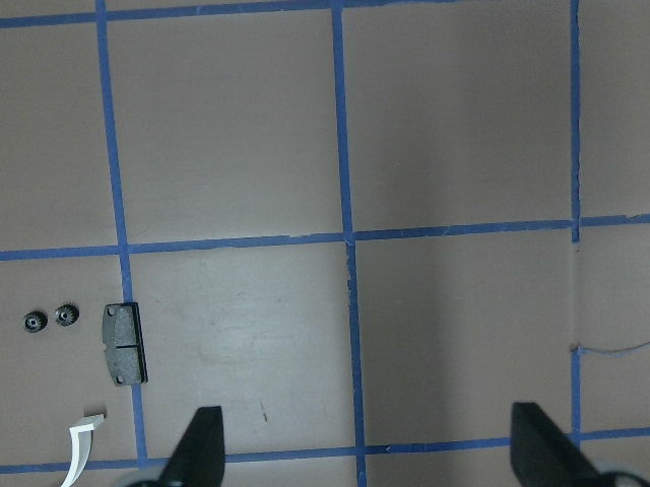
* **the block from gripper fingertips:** 40.9 centimeters.
